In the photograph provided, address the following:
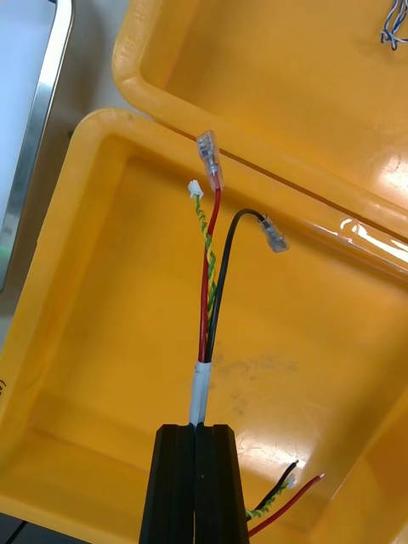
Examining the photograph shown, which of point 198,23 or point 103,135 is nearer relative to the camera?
point 103,135

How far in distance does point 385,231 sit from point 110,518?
299mm

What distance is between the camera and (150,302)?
0.924ft

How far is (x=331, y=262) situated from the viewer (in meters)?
0.27

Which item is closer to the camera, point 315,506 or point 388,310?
point 388,310

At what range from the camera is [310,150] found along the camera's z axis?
25.2 cm

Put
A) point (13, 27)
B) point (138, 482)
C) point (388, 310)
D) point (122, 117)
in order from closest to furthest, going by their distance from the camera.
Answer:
1. point (122, 117)
2. point (13, 27)
3. point (388, 310)
4. point (138, 482)

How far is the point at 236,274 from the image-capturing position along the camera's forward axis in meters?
0.28

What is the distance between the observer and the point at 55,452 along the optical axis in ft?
0.98

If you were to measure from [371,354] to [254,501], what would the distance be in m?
0.19

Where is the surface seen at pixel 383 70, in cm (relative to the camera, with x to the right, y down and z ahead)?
(13.4, -14.5, 23.8)

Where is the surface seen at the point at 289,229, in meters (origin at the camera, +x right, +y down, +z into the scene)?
(0.073, -0.033, 0.264)

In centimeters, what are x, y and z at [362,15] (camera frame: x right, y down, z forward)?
(11.5, -17.8, 23.1)

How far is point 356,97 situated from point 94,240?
225 millimetres

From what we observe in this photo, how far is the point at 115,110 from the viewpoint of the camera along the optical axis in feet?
0.61

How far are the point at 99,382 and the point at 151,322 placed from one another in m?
0.07

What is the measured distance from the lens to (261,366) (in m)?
0.29

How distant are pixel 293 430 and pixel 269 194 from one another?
0.750ft

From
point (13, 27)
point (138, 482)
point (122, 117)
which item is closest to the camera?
point (122, 117)

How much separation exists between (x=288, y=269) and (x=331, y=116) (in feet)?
0.39

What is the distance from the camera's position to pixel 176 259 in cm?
27.3

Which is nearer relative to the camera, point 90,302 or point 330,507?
point 90,302

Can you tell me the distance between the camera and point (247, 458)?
0.32 meters
